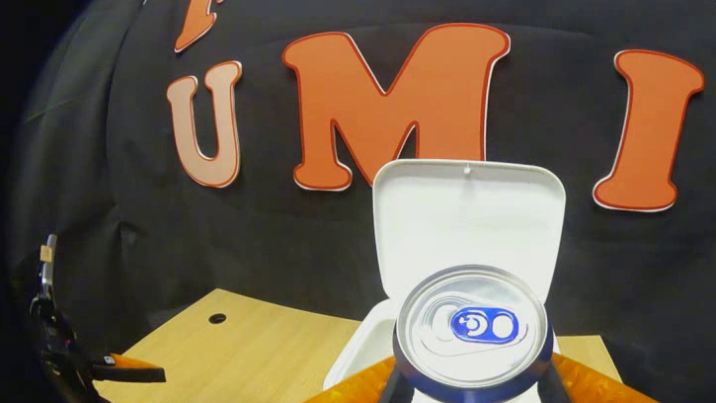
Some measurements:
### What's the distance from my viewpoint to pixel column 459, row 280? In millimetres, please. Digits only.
115

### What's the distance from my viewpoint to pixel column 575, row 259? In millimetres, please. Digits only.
440

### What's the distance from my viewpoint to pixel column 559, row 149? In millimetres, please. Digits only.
380

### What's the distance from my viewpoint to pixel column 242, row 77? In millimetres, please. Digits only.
536

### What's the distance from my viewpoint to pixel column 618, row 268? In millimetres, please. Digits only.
407

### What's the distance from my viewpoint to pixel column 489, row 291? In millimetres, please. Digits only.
108

